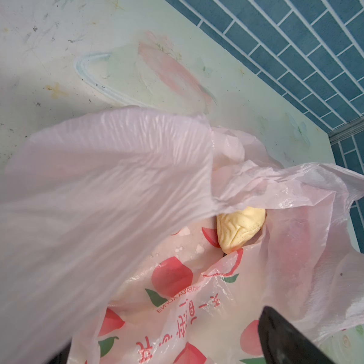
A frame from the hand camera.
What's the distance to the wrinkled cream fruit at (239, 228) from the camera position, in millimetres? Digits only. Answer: 247
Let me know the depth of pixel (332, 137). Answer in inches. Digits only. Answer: 32.7
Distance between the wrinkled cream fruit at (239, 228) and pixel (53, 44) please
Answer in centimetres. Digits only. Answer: 32.3
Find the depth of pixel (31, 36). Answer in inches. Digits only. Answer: 9.9
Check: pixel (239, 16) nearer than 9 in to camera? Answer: no
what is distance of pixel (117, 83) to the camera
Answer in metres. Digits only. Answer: 0.305
